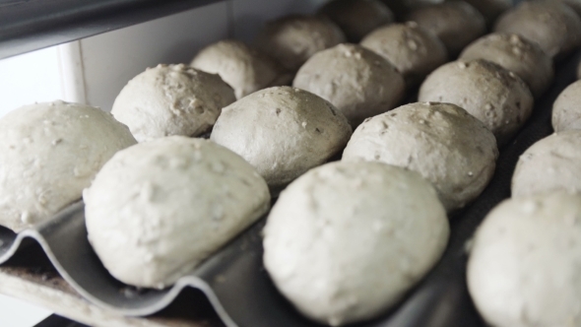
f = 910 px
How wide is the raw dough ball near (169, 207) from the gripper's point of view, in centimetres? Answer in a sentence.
That'd be about 8.5 centimetres.
